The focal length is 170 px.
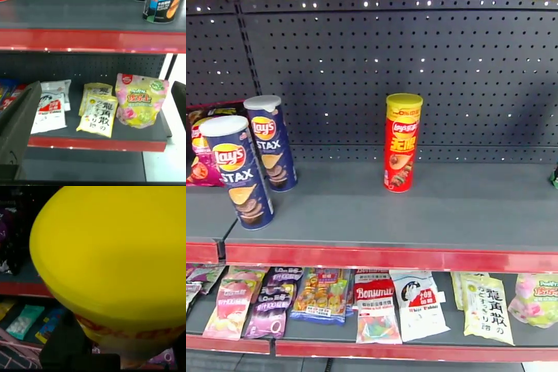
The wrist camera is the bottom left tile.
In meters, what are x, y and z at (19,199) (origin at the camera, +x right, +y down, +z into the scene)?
(-0.276, -0.304, 0.689)

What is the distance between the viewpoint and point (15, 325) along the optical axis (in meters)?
0.96

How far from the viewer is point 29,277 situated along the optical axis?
0.58 m

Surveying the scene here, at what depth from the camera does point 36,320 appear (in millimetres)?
1025

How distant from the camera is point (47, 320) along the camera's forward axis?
37.81 inches

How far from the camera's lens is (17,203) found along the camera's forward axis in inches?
26.91

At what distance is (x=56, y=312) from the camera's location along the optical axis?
985 millimetres

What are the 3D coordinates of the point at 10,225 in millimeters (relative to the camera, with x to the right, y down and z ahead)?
(-284, -187, 633)

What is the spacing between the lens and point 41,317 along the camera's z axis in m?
1.02

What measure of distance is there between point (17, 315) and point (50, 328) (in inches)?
10.08

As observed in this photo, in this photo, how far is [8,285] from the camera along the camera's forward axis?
586 millimetres

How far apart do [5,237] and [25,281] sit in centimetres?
17.7

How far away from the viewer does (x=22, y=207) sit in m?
0.68

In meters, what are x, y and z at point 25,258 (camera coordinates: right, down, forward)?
(-0.243, -0.076, 0.664)
